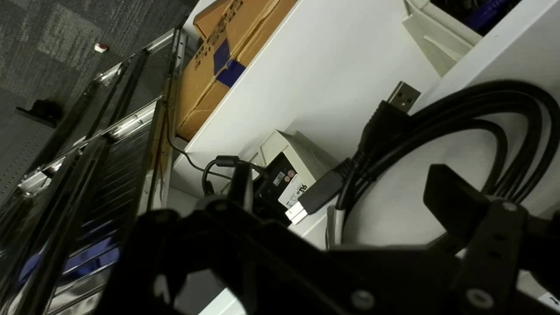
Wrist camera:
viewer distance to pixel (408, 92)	16.0 cm
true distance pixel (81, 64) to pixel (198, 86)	103.6 cm
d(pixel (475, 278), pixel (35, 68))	171.4 cm
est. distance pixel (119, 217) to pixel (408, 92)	42.3 cm
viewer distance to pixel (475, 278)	7.3 cm
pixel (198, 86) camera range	63.5 cm
